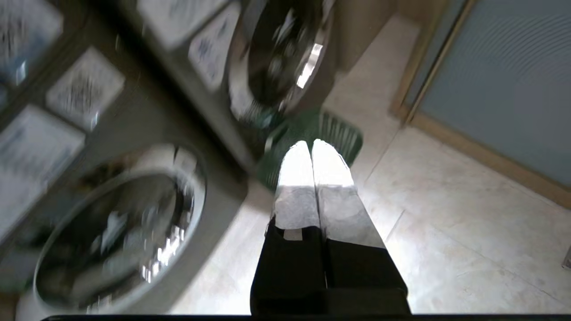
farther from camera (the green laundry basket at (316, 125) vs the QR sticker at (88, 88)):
the green laundry basket
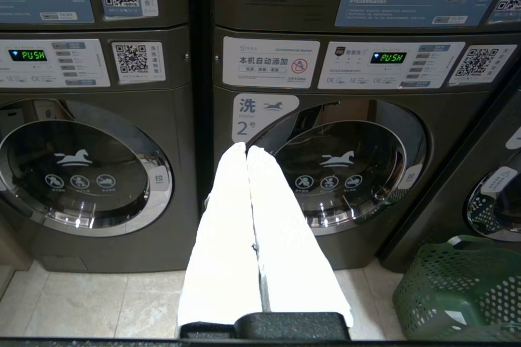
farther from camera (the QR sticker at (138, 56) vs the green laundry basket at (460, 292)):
the green laundry basket
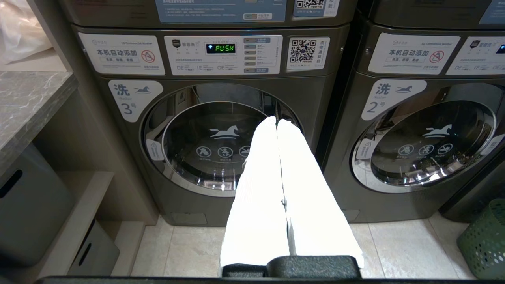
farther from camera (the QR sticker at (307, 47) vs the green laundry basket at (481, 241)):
the green laundry basket
